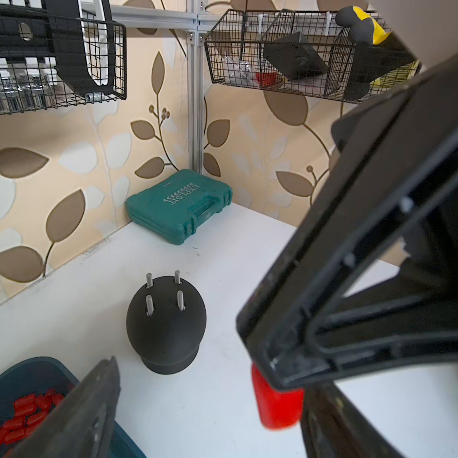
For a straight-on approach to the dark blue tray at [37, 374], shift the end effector 228 millimeters left and 229 millimeters down.
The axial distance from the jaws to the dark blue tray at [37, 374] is 159 millimeters.
